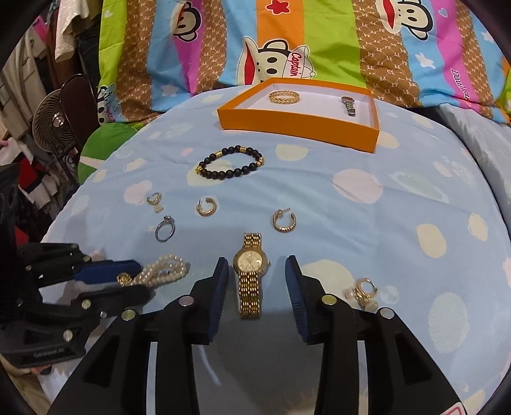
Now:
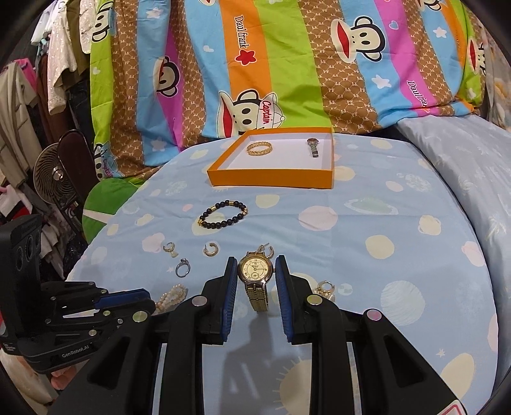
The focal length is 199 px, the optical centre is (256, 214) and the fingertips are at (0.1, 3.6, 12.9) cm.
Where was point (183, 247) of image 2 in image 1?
[171, 201]
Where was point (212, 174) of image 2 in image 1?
[223, 114]
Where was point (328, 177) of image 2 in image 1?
[372, 137]
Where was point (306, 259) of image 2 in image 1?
[339, 239]
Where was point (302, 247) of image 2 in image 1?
[335, 221]
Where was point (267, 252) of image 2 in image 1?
[286, 222]
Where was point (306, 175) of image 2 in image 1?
[345, 128]
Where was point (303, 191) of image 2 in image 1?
[338, 149]
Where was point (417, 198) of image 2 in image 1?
[465, 191]
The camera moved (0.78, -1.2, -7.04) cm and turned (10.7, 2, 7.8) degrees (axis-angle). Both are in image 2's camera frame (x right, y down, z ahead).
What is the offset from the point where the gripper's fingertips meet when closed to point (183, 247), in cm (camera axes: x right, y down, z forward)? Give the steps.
Match in image 1: (171, 201)
Lens distortion: small
Without the rotation = (171, 201) rotated by (-10.7, -2, -7.8) degrees = (163, 251)
Disparity in x = 163 - 183 = -20 px
Pixels from centre = 163 - 256 = -93 px
Depth = (focal length * move right - pixels from centre * move ahead) / disparity = (199 * 0.78 - (-93) * (-7.04)) / (-20) = (155.22 - 654.72) / (-20) = -499.5 / (-20) = 25.0 cm
Right of the camera: about -9.8 cm
Down from the camera: about 4.4 cm
Offset = (right, down, depth) - fingertips = (-9.8, 4.4, 25.0) - (0.1, 3.6, 12.9) = (-9.9, 0.8, 12.1) cm
Between the fingers? no
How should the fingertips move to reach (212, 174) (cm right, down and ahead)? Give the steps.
Match in image 1: (223, 114)
Lens distortion: too large to triangulate
Estimated depth: about 33.1 cm
Right of the camera: about -7.7 cm
Down from the camera: about -6.9 cm
Offset = (right, down, depth) - fingertips = (-7.7, -6.9, 33.1) - (0.1, 3.6, 12.9) = (-7.8, -10.5, 20.2) cm
Between the fingers? no
